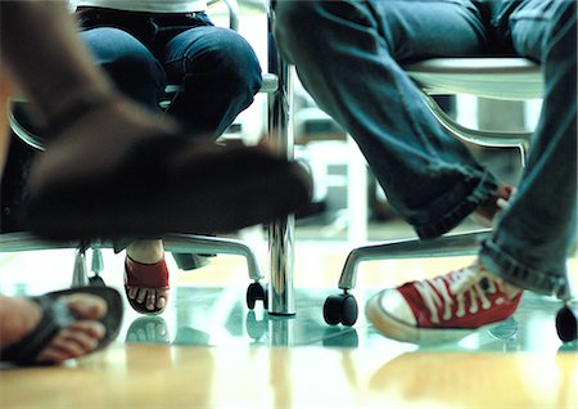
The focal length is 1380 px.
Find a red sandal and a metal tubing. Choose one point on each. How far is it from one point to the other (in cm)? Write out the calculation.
Red sandal: at (145, 281), depth ≈ 305.8 cm
Metal tubing: at (283, 148), depth ≈ 298.5 cm
Offset in the image plane ≈ 42.1 cm
Depth offset = 305.8 − 298.5 = 7.3 cm
Distance = √(offset in the image plane² + depth offset²) = √(42.1² + 7.3²) = 42.7 cm
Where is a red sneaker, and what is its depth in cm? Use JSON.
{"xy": [442, 306], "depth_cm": 231.1}
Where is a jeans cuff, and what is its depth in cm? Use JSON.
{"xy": [522, 272], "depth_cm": 226.3}
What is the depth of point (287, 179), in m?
1.888
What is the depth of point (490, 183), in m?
2.348
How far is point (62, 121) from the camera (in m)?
1.988
